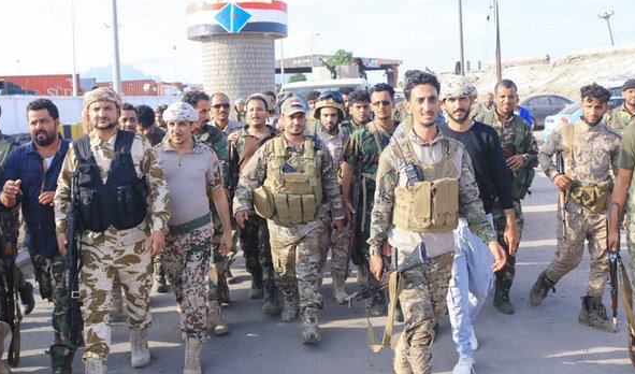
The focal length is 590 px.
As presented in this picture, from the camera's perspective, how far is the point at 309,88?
427 inches

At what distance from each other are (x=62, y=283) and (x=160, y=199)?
0.94 meters

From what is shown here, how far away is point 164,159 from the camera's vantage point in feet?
13.9

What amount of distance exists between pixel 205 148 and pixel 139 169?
27.0 inches

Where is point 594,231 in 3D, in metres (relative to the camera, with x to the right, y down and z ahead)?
(2.21, 0.36, 4.68)

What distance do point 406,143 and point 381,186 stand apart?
0.30m

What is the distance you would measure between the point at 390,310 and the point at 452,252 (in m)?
0.53

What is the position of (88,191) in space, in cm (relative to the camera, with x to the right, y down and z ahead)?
(-139, 3, 356)

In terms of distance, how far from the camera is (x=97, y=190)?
11.7 ft

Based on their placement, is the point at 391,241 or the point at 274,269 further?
the point at 274,269

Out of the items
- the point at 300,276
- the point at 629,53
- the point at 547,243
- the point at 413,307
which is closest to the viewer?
the point at 413,307

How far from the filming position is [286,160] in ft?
15.3

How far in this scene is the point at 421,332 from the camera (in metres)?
3.34

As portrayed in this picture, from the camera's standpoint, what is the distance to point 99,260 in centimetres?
368

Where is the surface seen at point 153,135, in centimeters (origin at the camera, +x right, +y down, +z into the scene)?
(-172, -53, 612)

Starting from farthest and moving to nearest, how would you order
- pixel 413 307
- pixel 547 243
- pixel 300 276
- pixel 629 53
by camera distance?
pixel 629 53
pixel 547 243
pixel 300 276
pixel 413 307

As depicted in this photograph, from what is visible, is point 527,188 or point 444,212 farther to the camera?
point 527,188

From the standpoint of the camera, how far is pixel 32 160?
13.3 feet

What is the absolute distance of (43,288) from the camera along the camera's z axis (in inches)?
166

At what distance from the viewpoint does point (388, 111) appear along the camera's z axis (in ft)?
16.7

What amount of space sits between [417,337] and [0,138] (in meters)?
3.96

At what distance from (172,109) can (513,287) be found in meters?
3.63

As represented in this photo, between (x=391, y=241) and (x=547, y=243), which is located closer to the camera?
(x=391, y=241)
